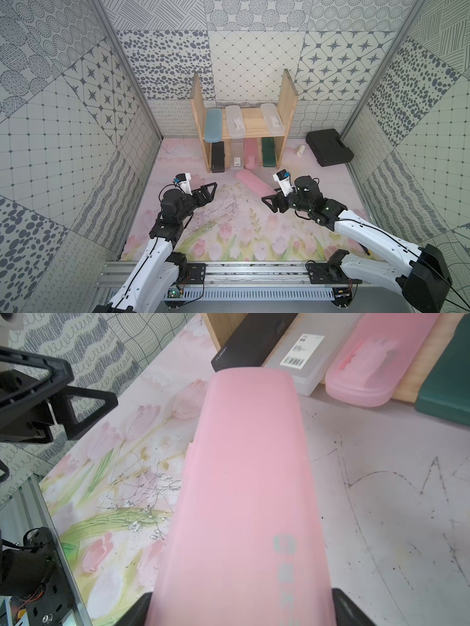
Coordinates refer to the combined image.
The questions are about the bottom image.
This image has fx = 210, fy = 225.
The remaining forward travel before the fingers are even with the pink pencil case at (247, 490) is 36 millimeters.
